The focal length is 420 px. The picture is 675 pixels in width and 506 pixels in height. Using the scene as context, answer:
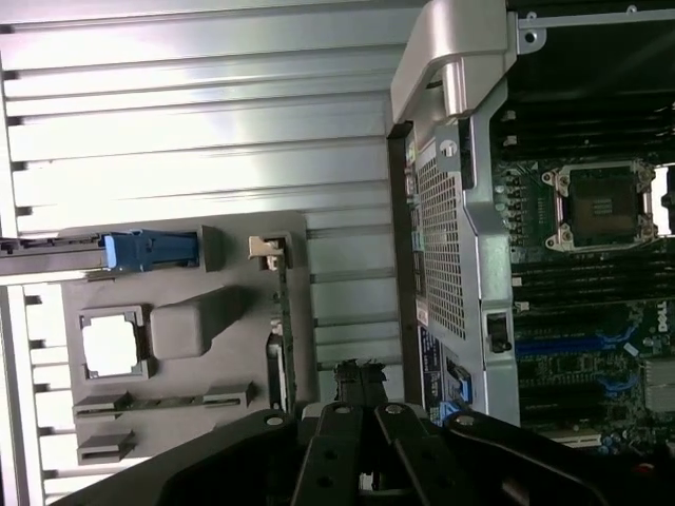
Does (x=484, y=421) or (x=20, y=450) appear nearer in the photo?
(x=484, y=421)

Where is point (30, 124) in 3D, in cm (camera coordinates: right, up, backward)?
(-27.4, 11.9, -36.7)

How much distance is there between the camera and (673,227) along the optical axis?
346 mm

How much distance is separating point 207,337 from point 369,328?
172 mm

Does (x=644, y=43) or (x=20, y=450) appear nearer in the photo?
(x=644, y=43)

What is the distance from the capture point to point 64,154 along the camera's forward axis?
0.367m

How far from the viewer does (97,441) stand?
1.162 ft

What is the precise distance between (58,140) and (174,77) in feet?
0.389

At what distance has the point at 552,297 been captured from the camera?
35.3 centimetres

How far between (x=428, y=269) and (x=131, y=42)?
1.062ft

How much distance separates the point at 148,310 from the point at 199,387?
82mm

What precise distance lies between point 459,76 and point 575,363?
0.914ft

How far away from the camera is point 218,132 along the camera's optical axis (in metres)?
0.366

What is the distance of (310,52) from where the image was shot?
0.362 meters

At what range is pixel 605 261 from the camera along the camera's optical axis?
35.5 cm

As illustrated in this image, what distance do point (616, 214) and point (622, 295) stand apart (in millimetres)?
70

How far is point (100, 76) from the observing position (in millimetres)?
364

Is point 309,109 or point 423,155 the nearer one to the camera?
point 423,155

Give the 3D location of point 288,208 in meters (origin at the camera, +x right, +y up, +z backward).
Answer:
(-0.042, 0.044, -0.368)

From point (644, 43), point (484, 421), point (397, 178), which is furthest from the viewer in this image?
point (397, 178)

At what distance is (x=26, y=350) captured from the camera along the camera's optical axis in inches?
14.59

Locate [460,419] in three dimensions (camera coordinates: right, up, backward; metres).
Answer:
(0.032, -0.041, -0.105)

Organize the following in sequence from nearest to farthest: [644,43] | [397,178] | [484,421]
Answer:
[484,421] < [644,43] < [397,178]
